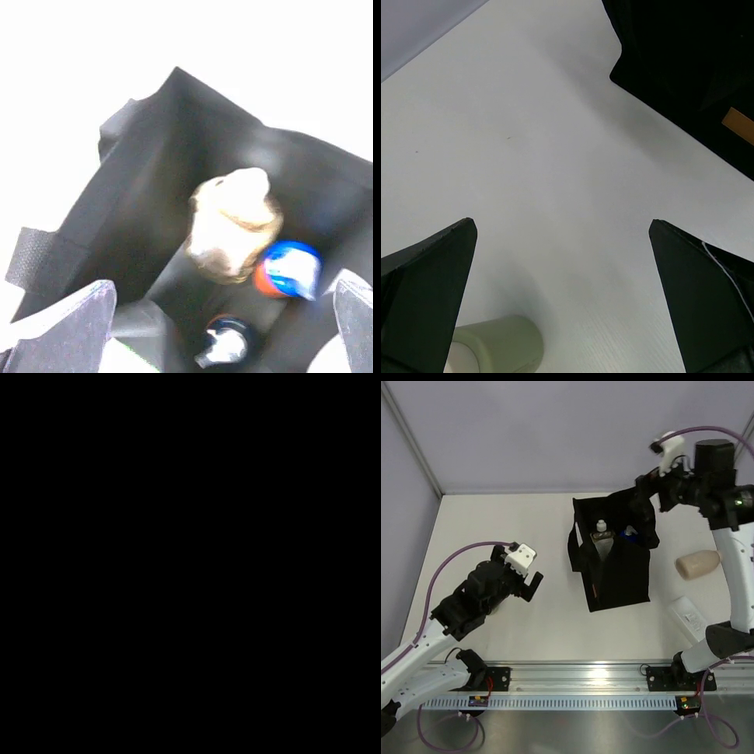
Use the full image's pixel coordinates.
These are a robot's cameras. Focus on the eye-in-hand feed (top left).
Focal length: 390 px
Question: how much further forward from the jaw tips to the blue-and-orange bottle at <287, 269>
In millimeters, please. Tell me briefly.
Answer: Roughly 142 mm ahead of the tips.

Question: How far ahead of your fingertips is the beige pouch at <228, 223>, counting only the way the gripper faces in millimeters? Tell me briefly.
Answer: About 181 mm, forward only.

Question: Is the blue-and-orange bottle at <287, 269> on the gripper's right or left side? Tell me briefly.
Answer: The blue-and-orange bottle at <287, 269>? right.

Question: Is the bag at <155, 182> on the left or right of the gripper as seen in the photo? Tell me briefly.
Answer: My answer: left.

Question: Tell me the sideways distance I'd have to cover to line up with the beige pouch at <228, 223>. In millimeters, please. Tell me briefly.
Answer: Best guess: 4 mm right.

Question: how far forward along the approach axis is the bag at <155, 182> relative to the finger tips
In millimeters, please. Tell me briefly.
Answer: About 186 mm, forward only.

